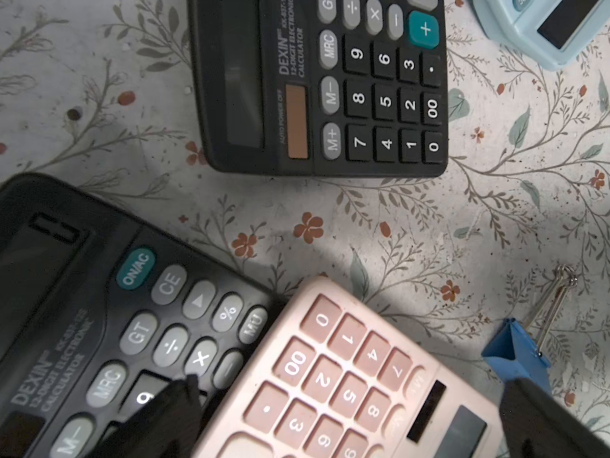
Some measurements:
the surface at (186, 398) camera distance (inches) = 3.9
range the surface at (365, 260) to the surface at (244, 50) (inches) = 4.8
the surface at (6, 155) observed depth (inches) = 6.1
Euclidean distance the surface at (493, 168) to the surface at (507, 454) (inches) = 7.5
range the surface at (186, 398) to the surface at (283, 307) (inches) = 2.9
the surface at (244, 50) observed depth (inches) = 5.5
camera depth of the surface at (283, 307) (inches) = 6.6
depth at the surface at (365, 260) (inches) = 7.5
